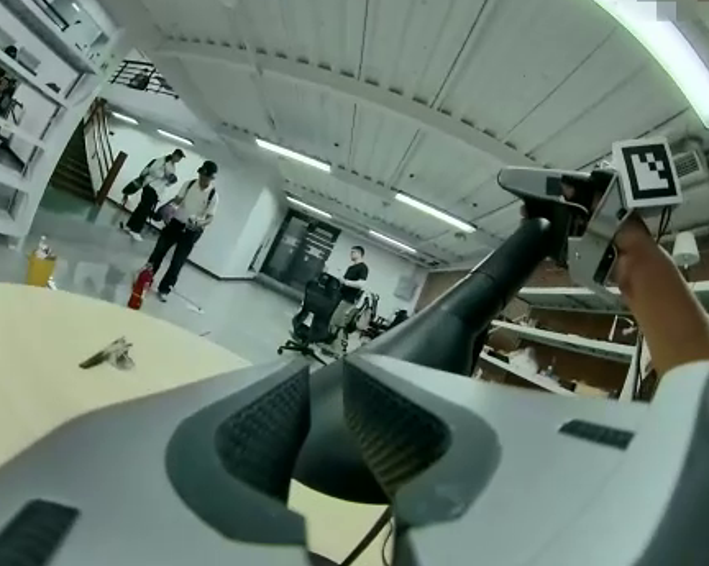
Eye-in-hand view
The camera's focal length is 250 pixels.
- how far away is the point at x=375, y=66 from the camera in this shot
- Approximately 5.4 ft.
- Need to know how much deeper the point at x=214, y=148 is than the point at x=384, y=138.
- Approximately 5.1 ft.
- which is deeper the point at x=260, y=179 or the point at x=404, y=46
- The point at x=260, y=179.
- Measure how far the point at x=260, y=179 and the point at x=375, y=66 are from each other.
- Approximately 11.5 ft.
